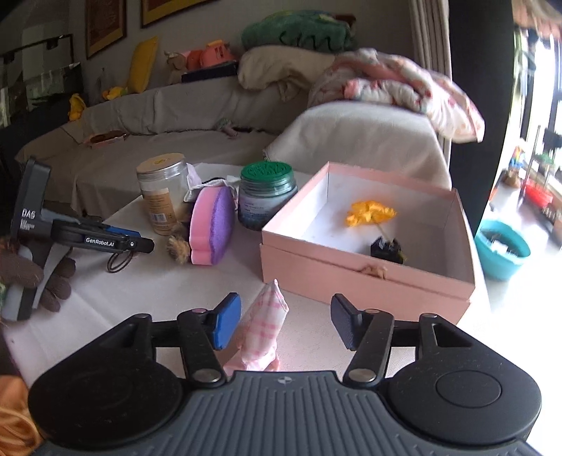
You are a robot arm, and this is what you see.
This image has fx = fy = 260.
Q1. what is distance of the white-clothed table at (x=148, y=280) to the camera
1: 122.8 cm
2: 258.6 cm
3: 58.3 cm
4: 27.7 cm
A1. 4

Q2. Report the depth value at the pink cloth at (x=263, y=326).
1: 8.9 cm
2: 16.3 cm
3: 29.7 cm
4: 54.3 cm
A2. 2

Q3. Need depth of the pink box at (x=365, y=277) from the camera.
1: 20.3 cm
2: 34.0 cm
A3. 1

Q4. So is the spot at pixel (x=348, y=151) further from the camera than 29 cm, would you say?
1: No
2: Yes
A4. 2

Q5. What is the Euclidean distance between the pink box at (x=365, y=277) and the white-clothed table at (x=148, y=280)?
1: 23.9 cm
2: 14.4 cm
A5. 1

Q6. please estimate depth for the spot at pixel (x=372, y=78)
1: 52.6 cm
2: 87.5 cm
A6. 1

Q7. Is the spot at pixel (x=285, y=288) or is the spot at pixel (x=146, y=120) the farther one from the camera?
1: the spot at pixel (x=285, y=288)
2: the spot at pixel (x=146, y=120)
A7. 2

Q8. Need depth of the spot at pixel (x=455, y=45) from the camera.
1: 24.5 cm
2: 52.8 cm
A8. 2

